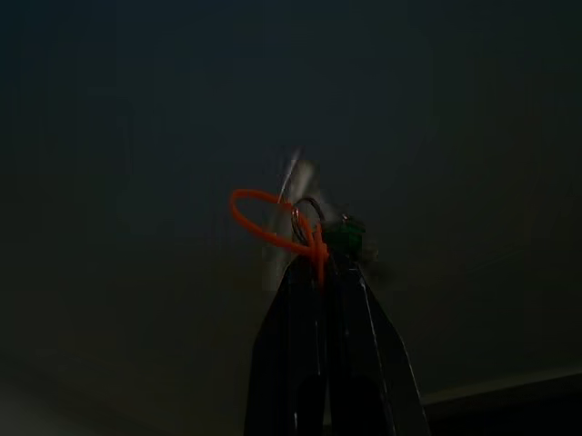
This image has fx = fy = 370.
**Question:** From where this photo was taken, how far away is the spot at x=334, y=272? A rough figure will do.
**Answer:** 9 centimetres

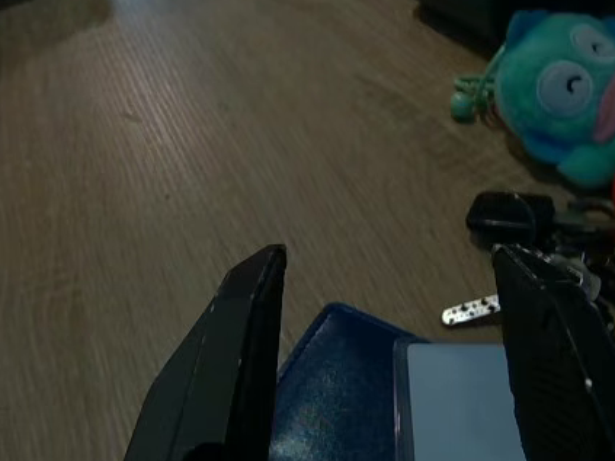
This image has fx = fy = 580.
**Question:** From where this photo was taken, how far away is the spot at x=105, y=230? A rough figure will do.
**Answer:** 27 centimetres

